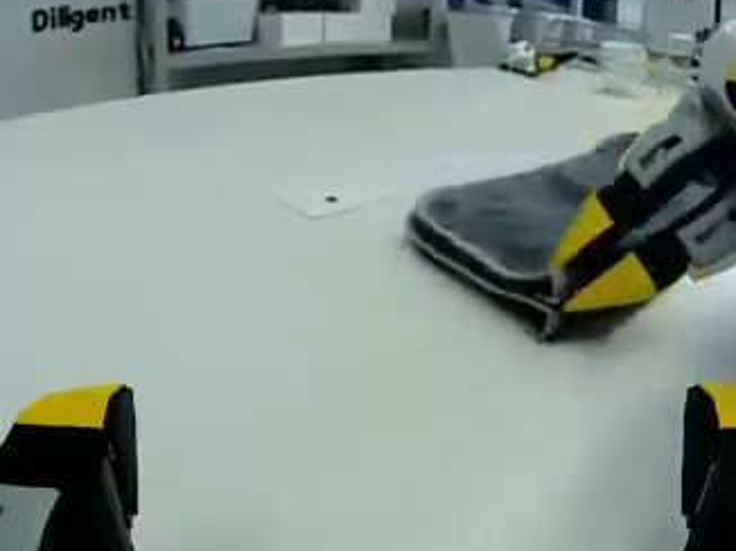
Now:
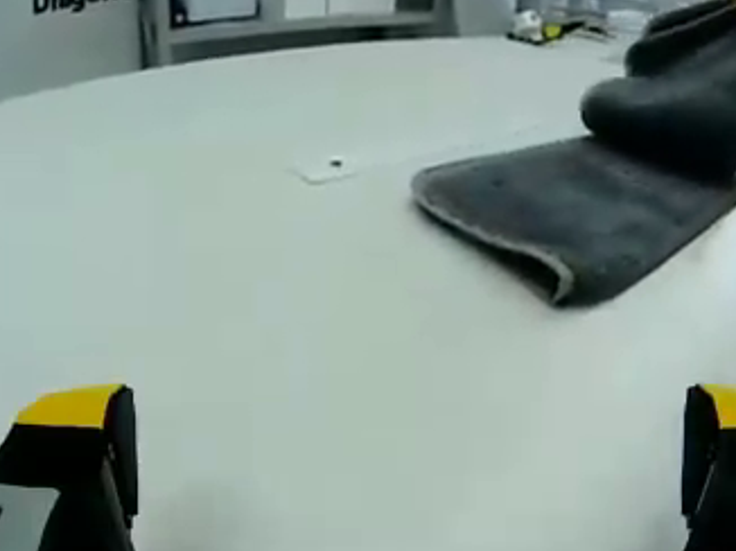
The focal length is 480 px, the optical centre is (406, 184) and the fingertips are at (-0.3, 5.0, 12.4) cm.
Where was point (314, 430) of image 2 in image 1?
[313, 451]
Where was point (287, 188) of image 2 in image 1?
[283, 219]
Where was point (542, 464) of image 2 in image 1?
[536, 481]
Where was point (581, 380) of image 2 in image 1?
[571, 405]
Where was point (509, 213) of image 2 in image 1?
[500, 245]
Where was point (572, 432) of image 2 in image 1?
[563, 452]
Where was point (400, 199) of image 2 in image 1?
[394, 235]
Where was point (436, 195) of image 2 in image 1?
[432, 219]
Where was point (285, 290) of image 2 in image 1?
[283, 320]
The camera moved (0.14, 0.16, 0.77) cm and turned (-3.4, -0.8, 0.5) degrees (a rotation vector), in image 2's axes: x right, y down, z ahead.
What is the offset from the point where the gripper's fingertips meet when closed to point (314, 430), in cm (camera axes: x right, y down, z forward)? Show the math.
Same point in image 1: (313, 451)
Lens distortion: too large to triangulate
Depth ≈ 15.7 cm
Right of the camera ≈ -3.4 cm
Down from the camera ≈ 9.0 cm
From the fingertips = (right, down, depth) - fingertips = (-3.4, 9.0, 15.7) - (-0.3, 5.0, 12.4) = (-3.1, 4.0, 3.3) cm
Between the fingers? no
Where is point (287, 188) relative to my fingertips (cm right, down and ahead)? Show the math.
Same point in image 1: (283, 219)
Lens distortion: small
Without the rotation = (283, 219) rotated by (3.4, 0.8, -0.5) degrees = (291, 191)
Parallax in x = 291 - 287 = 4 px, too small to triangulate
Depth ≈ 34.5 cm
Right of the camera = (x - centre x) * depth / focal length = (287 - 406) * 34.5 / 480 = -8.6 cm
Down from the camera = (y - centre y) * depth / focal length = (188 - 184) * 34.5 / 480 = 0.3 cm
From the fingertips = (right, down, depth) - fingertips = (-8.6, 0.3, 34.5) - (-0.3, 5.0, 12.4) = (-8.3, -4.7, 22.1) cm
Between the fingers? no
